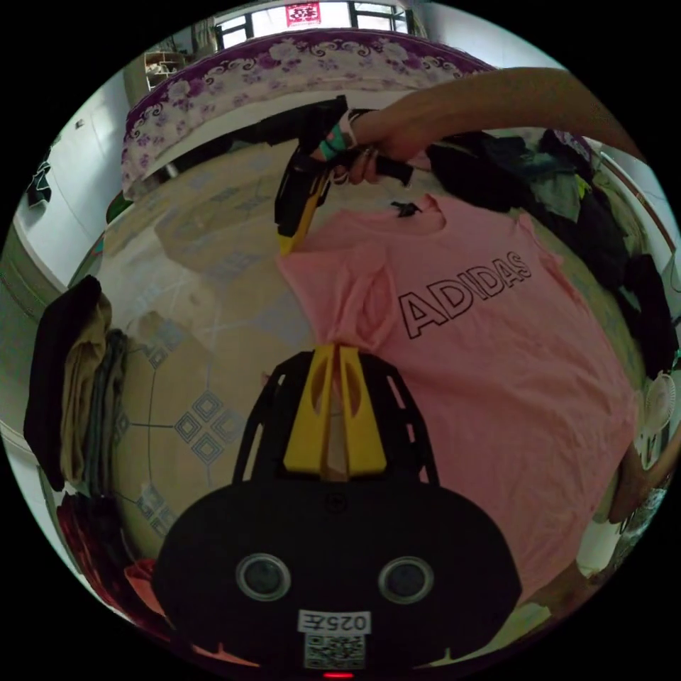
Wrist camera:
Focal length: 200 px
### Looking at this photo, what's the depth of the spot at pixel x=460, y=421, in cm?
20.0 cm.

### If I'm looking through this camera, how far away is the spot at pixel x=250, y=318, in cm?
27.3 cm.

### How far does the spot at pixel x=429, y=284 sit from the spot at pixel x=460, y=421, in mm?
194 mm.

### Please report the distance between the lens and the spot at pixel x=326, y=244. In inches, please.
12.4 in.

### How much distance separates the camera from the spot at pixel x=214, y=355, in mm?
252 mm.

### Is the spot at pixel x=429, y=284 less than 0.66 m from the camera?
Yes.

